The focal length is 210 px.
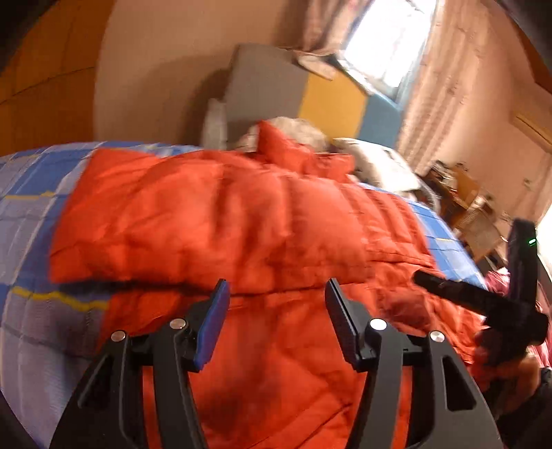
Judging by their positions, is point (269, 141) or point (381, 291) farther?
point (269, 141)

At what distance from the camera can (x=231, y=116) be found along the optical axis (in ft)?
2.886

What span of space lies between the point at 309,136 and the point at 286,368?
3.079 feet

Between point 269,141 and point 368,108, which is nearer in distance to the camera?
point 269,141

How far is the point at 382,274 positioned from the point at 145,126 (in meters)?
1.477

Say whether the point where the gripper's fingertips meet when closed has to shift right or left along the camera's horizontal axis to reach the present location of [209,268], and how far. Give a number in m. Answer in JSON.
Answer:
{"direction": "left", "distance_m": 0.049}

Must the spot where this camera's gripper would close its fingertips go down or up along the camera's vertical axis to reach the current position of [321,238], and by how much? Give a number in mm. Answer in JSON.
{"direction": "up", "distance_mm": 28}

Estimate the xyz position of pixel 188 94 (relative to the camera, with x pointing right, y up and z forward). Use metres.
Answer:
(-0.537, 0.832, 1.008)

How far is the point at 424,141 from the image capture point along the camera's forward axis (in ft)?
4.295

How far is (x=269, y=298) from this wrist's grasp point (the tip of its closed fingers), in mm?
41

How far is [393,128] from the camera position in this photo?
45.78 inches

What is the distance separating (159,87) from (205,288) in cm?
136.9

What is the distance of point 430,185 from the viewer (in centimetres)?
158.0

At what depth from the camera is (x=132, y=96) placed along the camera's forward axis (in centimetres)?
89.7

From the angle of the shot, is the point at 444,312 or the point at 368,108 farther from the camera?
the point at 368,108

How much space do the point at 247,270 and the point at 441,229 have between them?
0.732m

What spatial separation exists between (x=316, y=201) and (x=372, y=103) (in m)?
1.232

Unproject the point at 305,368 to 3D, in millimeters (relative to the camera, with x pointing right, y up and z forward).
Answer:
(20, -96, 124)

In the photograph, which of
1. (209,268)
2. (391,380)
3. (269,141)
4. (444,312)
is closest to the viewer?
(391,380)

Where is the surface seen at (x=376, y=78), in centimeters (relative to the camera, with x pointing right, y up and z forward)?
(76.8, 116.7, 116.7)

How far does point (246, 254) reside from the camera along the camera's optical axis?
169 millimetres

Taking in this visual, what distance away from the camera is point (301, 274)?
18.1 centimetres

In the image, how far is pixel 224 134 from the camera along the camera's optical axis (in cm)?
57.6

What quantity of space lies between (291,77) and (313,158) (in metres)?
0.804

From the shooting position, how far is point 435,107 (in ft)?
3.539

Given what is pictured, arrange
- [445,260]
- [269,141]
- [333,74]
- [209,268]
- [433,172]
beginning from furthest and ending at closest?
1. [433,172]
2. [333,74]
3. [445,260]
4. [269,141]
5. [209,268]

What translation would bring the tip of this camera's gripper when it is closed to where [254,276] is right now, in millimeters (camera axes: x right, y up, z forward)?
(-17, -2, 37)
